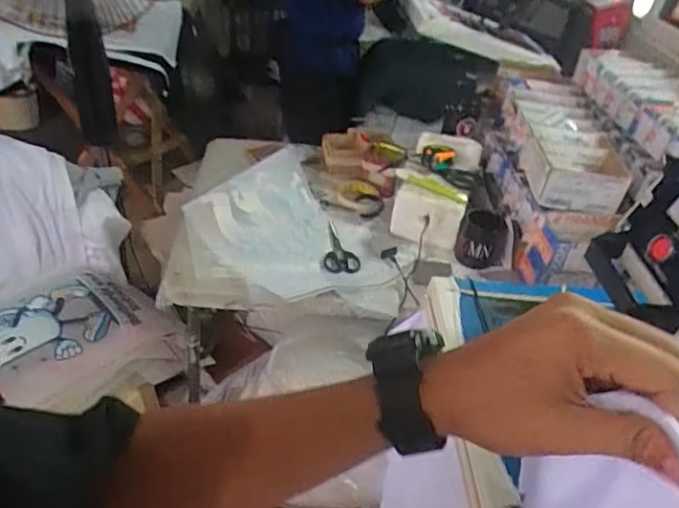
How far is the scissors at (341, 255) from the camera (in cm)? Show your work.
Edge pixels: (327, 224), (360, 268)
True size across the line of sight ≈ 11.5 cm
Size in the image = √((360 - 327)² + (268 - 224)²) = 55 px
Focal length ≈ 560 px
Depth = focal length · true size / size in the image = 560 · 11.5 / 55 = 117.1 cm
